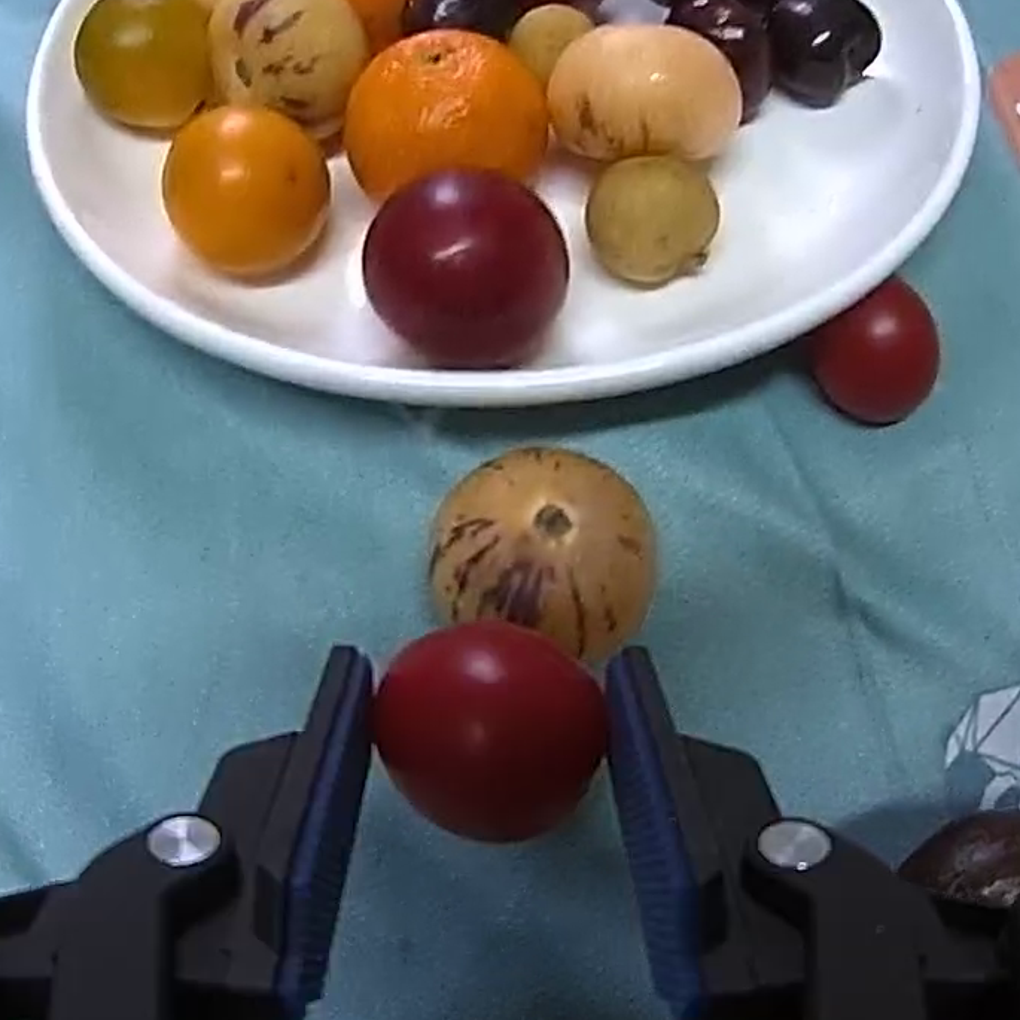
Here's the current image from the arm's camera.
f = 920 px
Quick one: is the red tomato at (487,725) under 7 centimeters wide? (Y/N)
Y
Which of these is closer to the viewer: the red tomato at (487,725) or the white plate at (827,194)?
red tomato
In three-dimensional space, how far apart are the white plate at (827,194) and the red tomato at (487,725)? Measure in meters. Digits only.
0.161
